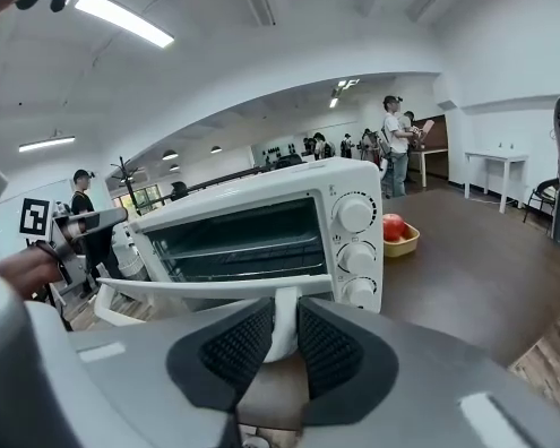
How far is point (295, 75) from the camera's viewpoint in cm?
214.7

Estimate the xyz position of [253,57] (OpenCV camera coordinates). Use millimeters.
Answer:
(-472, -2736, 2085)

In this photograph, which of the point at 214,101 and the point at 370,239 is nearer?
the point at 370,239

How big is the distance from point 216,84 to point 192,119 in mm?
768

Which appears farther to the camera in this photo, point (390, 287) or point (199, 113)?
point (199, 113)

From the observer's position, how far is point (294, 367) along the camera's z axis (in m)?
0.234

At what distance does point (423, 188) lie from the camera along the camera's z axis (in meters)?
2.781

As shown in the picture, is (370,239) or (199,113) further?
(199,113)

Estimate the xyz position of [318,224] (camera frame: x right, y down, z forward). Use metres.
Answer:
(0.050, 0.001, 0.219)

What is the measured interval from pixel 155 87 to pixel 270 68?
2.408 meters

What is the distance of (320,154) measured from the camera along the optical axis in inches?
166.74

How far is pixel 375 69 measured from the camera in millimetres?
1878

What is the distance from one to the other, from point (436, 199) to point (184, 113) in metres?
3.783

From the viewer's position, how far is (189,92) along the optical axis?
244.6 centimetres

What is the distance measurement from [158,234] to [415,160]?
5525 mm

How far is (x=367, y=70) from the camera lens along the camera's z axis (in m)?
1.916

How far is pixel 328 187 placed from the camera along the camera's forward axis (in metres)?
0.186
